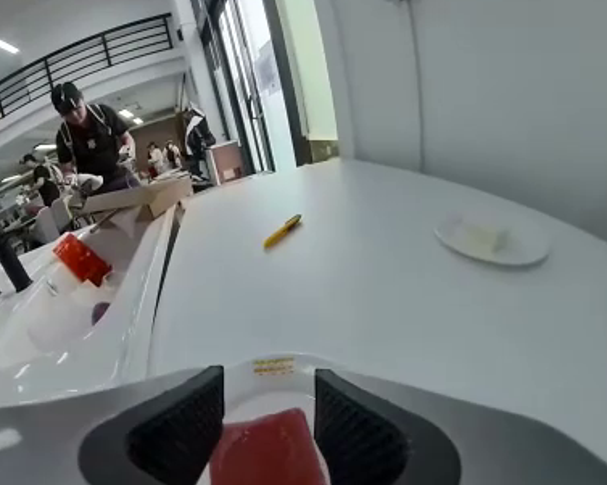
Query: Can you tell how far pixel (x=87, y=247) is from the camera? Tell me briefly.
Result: Pixel (x=87, y=247) is at a depth of 51.5 centimeters.
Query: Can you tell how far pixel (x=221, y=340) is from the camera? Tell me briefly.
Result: Pixel (x=221, y=340) is at a depth of 21.1 centimeters.
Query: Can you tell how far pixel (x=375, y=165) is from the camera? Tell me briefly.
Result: Pixel (x=375, y=165) is at a depth of 73.9 centimeters.
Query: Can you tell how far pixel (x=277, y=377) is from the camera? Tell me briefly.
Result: Pixel (x=277, y=377) is at a depth of 16.7 centimeters.
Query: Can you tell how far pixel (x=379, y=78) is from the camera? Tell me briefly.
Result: Pixel (x=379, y=78) is at a depth of 64.7 centimeters.
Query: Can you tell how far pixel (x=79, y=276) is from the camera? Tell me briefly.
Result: Pixel (x=79, y=276) is at a depth of 44.2 centimeters.
